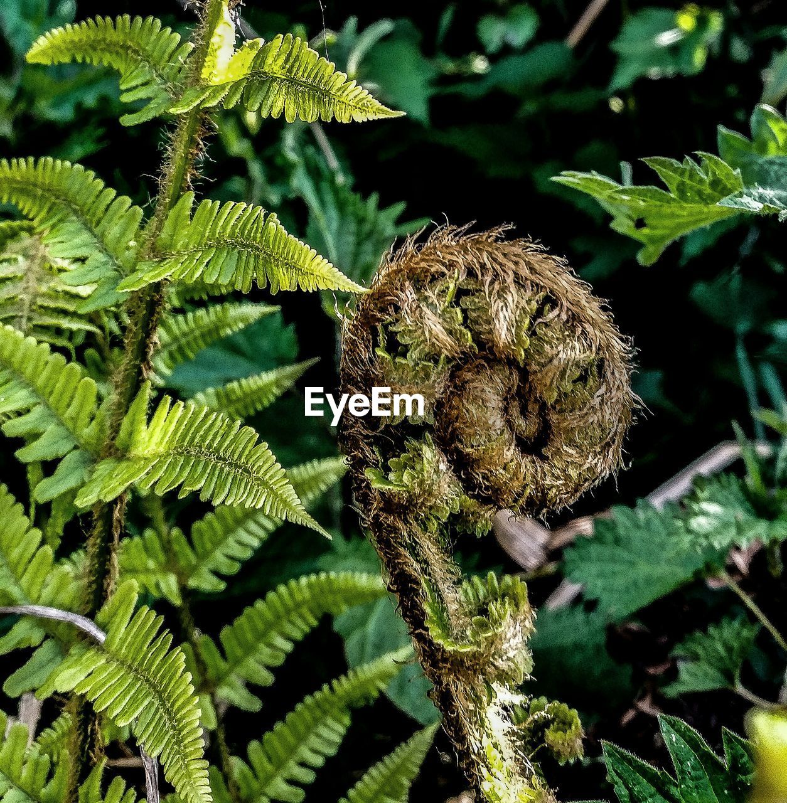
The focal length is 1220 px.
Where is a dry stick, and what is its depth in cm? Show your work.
Pixel: (586, 522)
Opposite edges: (516, 561), (767, 443)
Size in pixels = sqrt((767 - 516)^2 + (561 - 443)^2) = 277 px
True size: about 6.0 cm
Distance = focal length * true size / size in pixels = 1220 * 6.0 / 277 = 26.4 cm
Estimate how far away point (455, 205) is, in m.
0.304
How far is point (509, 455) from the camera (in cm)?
15.9
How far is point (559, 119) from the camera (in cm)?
31.4
